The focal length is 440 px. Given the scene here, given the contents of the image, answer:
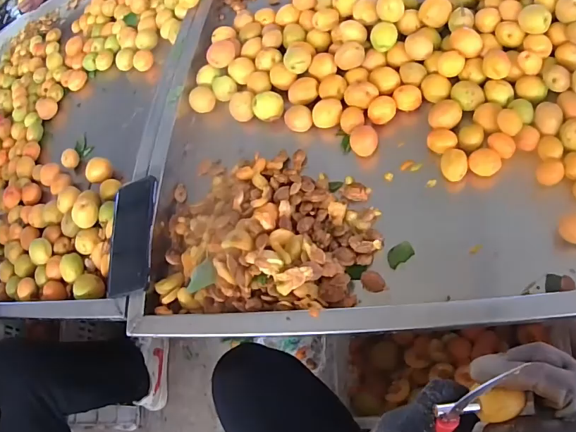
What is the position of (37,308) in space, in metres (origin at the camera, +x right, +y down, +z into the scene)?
(-0.399, 0.127, 0.585)

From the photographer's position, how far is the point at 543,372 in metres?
0.231

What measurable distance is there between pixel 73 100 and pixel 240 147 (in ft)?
1.585

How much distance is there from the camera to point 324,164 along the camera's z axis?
0.596m

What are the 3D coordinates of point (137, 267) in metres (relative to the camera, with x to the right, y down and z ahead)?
(-0.202, 0.063, 0.548)

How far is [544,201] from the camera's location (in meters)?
0.487

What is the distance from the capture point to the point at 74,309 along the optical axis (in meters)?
0.574

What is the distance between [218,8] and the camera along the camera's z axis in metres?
0.794

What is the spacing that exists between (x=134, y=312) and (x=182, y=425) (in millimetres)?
517

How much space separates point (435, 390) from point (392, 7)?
52.2 centimetres

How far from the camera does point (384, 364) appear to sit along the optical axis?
0.643 m

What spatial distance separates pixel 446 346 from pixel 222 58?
0.571 meters

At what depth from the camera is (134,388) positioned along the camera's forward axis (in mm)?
848

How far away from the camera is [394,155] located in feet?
1.870

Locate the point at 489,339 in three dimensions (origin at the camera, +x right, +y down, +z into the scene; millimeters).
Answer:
(298, 187, 582)

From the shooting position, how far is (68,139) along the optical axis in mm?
797

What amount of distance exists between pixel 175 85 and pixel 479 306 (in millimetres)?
553
